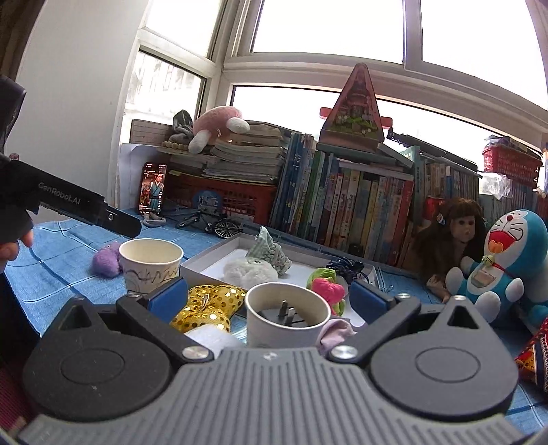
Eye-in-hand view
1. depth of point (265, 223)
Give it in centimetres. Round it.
About 69 centimetres from the camera.
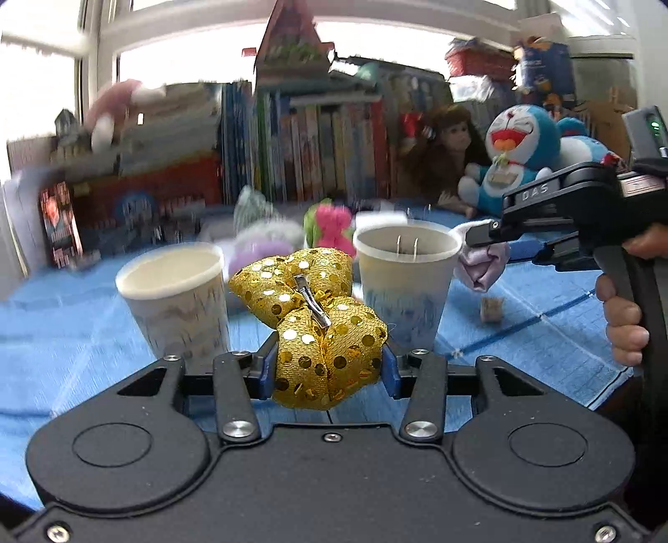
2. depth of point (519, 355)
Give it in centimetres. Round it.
About 21 centimetres from the camera.
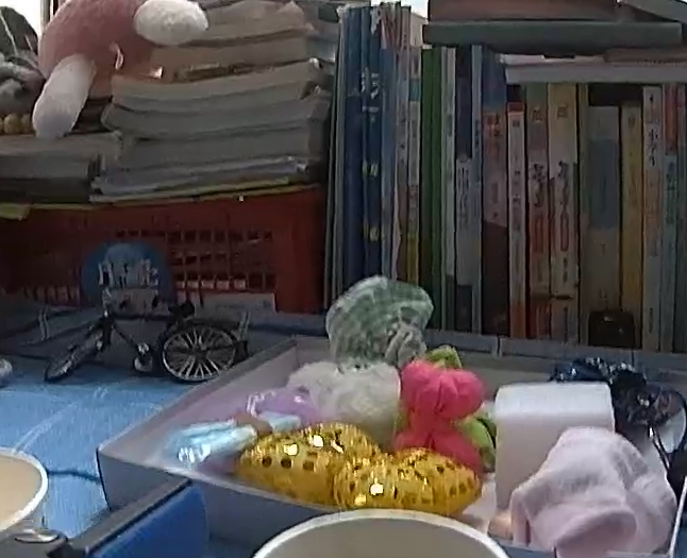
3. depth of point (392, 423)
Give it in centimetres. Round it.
About 46 centimetres from the camera.
